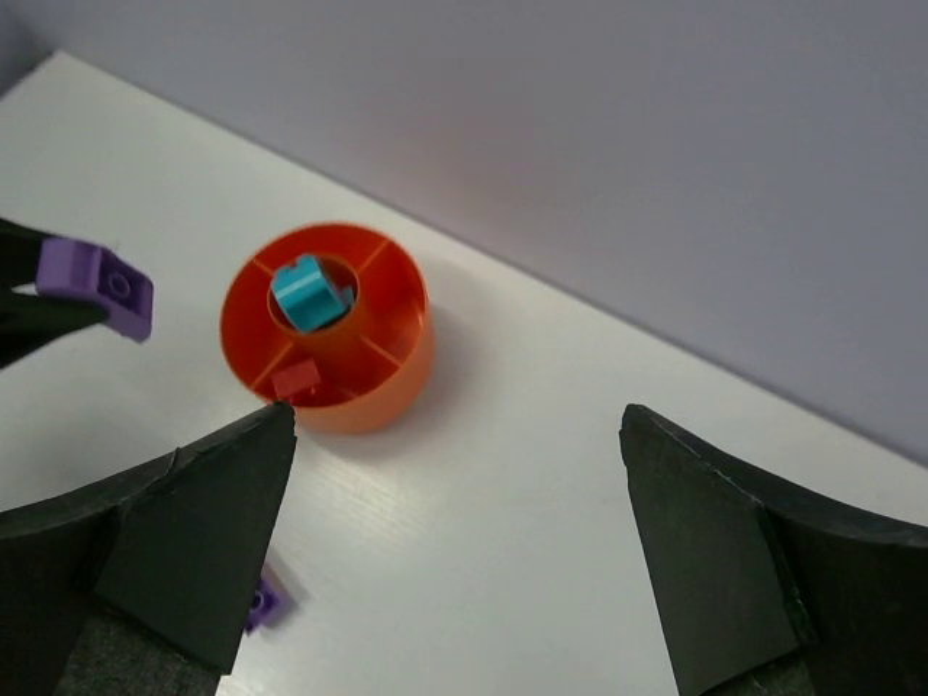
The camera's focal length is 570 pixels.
the teal-blue lego seen at column 311, row 303 - width:
3.3 centimetres.
